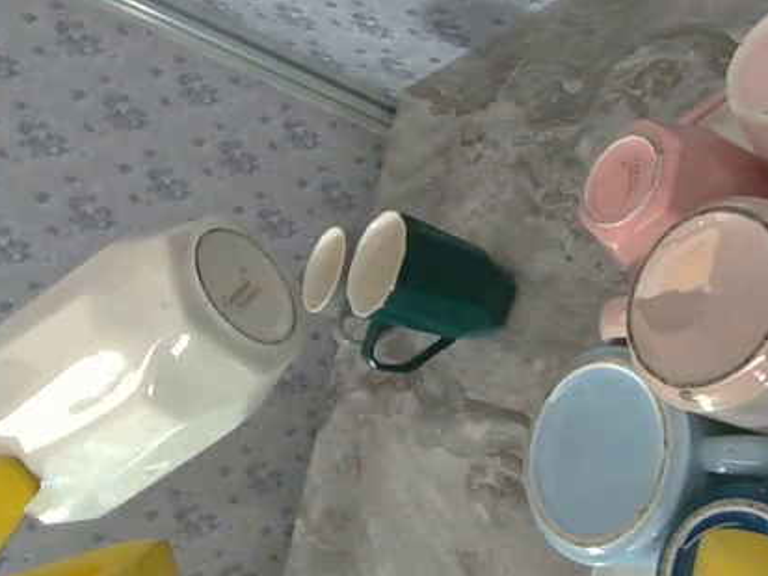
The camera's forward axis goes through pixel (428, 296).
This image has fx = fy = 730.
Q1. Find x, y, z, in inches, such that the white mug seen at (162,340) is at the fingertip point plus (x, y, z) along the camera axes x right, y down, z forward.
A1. -3.2, -0.9, 5.0

